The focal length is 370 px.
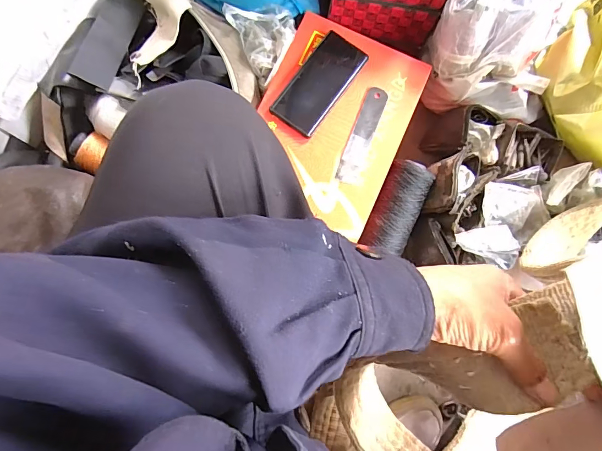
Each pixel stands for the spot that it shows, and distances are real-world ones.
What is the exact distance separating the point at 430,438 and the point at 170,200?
1.877 feet

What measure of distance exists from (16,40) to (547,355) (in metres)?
0.68

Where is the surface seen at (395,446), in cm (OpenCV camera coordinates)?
(11.7, 27.3, 45.7)

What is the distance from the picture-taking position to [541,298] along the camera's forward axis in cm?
26.6

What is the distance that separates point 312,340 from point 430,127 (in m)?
0.55

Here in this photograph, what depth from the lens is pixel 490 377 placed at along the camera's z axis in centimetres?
27.3

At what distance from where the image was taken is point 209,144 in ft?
0.82

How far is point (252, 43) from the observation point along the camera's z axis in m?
0.55

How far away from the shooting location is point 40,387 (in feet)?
0.41

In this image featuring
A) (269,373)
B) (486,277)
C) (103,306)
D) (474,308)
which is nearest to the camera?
(103,306)

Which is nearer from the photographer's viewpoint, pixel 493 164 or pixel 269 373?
pixel 269 373

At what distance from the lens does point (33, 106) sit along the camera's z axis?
1.737ft

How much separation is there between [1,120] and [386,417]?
0.65m

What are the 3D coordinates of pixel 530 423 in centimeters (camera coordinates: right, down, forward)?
(20.8, 17.9, 33.5)

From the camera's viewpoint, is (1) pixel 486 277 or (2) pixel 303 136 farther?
(2) pixel 303 136

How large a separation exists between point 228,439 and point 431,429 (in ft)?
1.83

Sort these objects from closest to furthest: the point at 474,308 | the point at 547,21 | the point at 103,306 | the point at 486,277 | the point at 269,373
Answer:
the point at 103,306 → the point at 269,373 → the point at 474,308 → the point at 486,277 → the point at 547,21

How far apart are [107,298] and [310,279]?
103 mm

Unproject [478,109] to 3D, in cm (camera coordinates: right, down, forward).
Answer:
(28.2, -18.5, 58.8)

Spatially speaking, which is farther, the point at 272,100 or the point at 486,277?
the point at 272,100

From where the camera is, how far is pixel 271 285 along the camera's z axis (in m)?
0.19

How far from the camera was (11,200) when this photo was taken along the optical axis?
1.333 ft

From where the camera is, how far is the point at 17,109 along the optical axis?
48.9 centimetres
